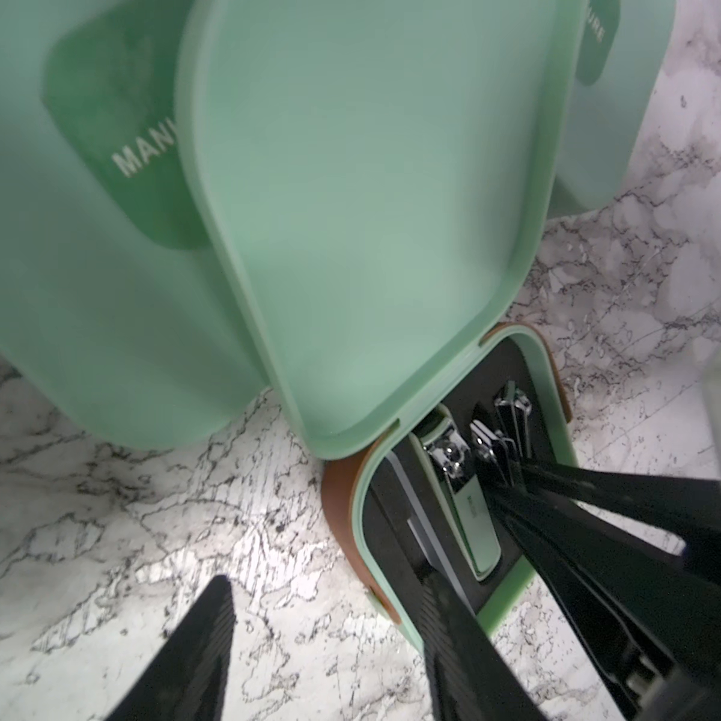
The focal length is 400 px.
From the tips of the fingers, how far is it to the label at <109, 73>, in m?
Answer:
approx. 0.109 meters
